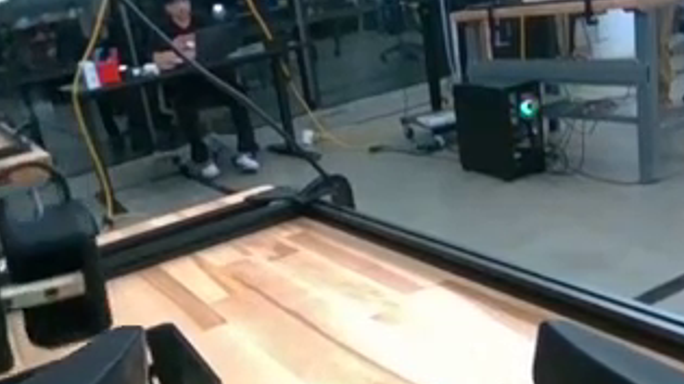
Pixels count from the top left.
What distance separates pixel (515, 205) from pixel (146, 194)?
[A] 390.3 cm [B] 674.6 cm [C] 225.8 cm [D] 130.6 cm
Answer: C
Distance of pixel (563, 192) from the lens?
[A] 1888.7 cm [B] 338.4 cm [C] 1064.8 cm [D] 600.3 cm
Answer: B
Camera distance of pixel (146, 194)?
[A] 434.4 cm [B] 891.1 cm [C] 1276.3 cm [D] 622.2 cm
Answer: A
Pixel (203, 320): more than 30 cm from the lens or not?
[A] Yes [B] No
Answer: A
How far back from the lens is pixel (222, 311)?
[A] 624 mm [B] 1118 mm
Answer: A
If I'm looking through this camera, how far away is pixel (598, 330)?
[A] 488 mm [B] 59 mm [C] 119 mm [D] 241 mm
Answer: A
